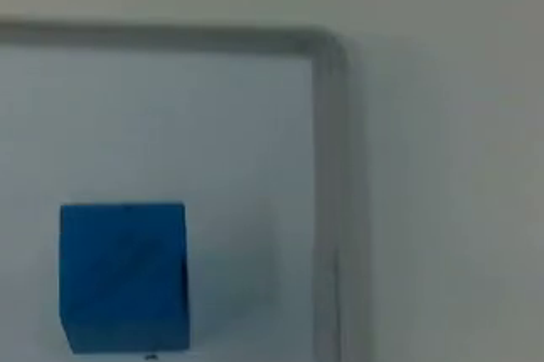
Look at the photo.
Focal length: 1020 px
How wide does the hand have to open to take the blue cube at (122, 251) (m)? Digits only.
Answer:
0.048
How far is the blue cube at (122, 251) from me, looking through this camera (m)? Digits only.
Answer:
0.388
